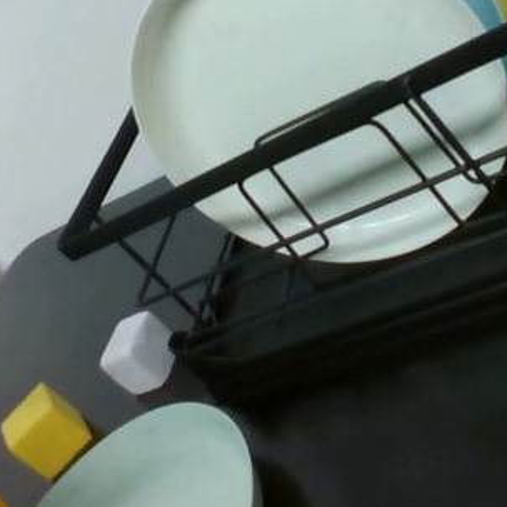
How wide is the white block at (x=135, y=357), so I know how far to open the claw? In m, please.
0.040
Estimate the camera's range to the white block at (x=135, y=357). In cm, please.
59.7
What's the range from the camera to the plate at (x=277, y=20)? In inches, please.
18.7
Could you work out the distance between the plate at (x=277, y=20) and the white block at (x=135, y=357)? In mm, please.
237
